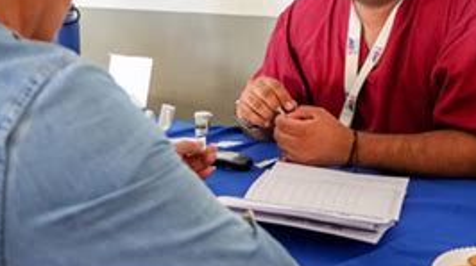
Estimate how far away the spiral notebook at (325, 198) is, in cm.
109.3
